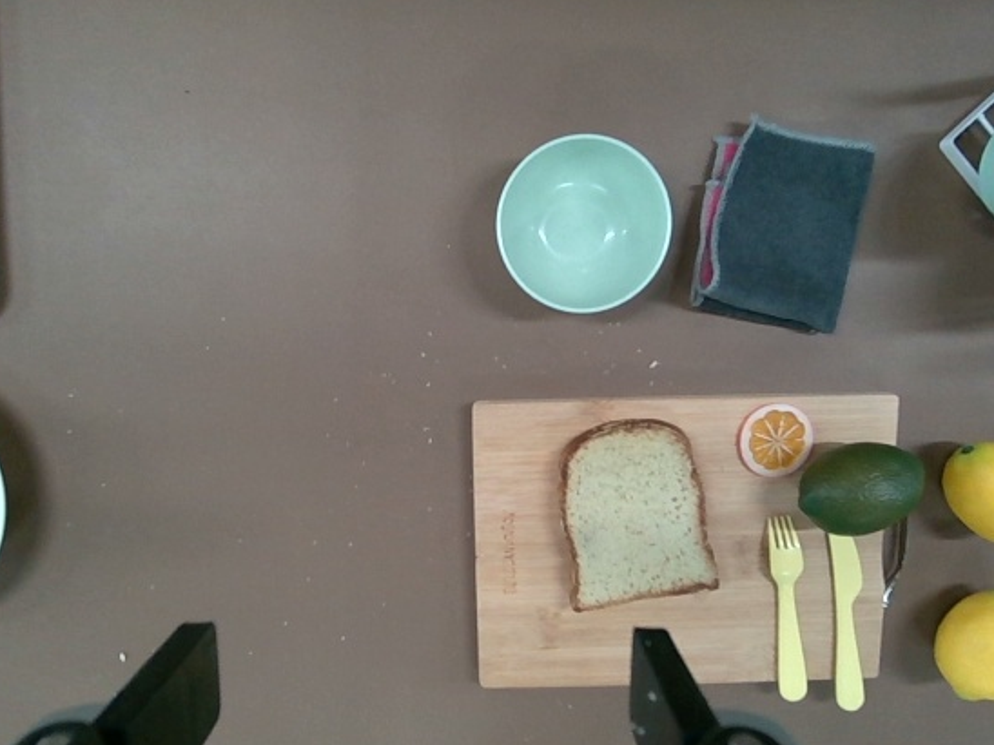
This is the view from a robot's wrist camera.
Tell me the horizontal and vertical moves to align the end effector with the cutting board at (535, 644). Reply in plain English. Aligning the claw with the cutting board at (535, 644) in the gripper's frame takes 62 mm to the right and 194 mm down.
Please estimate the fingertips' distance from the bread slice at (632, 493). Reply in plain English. The distance separating the bread slice at (632, 493) from the fingertips is 383 mm.
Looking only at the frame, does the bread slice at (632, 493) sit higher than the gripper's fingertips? Yes.
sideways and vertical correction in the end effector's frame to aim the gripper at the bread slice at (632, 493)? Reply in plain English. The sideways and vertical offset from the gripper's axis to the bread slice at (632, 493) is 129 mm to the right and 60 mm down.
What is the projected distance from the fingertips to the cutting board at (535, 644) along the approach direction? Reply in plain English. Measured along the approach axis, the fingertips are short of the cutting board at (535, 644) by 386 mm.
